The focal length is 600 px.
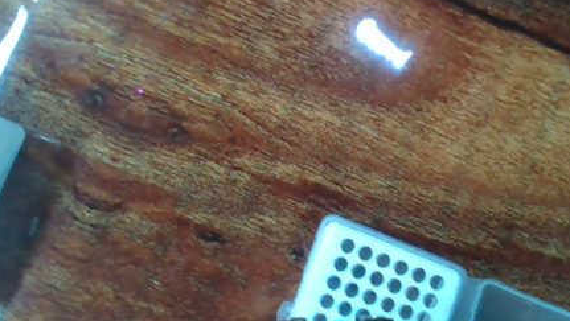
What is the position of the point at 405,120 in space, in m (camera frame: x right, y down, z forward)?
(0.082, -0.027, 0.400)

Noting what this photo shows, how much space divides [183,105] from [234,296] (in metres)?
0.132

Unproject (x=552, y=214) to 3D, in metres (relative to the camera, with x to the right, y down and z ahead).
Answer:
(0.179, 0.036, 0.388)

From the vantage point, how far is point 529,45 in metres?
0.402

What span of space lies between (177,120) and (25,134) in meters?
0.099

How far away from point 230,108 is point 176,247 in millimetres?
98

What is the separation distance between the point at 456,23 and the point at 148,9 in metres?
0.211

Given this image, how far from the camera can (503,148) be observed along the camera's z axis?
1.294 feet

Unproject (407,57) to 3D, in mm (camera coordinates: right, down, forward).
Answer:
(84, -71, 405)

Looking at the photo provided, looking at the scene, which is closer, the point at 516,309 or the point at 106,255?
the point at 516,309

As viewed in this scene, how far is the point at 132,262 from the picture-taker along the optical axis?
399 mm

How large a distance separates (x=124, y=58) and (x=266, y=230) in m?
0.150

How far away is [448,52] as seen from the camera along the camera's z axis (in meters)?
0.404

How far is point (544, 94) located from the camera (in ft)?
1.304

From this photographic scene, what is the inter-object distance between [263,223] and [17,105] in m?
0.181

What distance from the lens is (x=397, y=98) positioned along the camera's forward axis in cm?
40.2

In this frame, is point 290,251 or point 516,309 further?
point 290,251

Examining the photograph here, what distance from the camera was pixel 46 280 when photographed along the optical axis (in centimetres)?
40.1

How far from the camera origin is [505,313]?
35.9cm

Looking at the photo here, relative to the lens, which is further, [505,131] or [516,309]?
[505,131]

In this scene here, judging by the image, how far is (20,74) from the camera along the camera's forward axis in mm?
417
